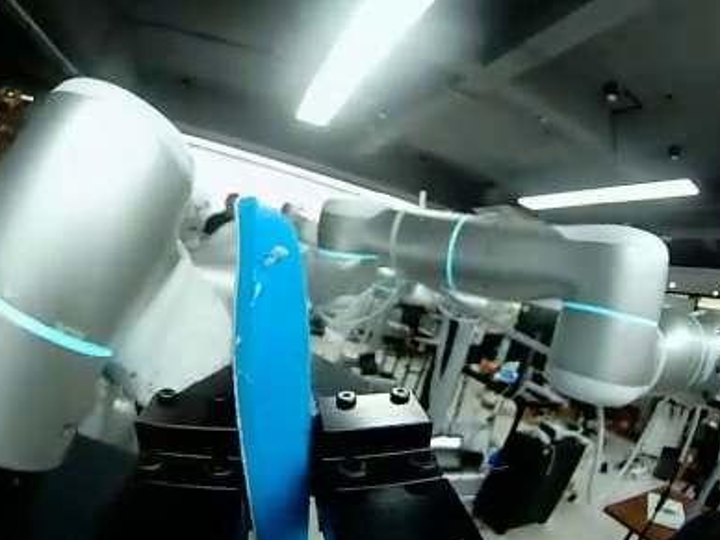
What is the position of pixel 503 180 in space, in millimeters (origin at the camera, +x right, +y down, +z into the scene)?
(1701, -965, 4270)

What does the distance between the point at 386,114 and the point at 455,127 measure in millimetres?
657

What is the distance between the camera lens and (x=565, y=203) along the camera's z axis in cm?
377.1

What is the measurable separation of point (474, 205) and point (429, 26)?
111.58 inches

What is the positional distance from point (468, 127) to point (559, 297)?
324.5 centimetres

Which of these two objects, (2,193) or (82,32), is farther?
(82,32)

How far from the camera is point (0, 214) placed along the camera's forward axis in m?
0.101

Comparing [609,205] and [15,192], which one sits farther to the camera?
[609,205]

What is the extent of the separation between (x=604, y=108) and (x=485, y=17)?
55.54 inches

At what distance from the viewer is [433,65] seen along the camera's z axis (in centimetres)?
250.3

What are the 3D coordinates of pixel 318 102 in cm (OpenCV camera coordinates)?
(-26.5, -116.1, 255.5)

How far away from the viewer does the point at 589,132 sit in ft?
8.546

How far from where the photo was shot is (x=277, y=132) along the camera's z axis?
4048mm

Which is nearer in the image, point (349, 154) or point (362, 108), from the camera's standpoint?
point (362, 108)

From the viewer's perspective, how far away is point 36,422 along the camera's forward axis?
11.8cm

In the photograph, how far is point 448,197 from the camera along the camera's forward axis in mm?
4654

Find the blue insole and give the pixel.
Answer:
(273,377)

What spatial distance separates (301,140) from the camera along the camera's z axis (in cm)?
412.5
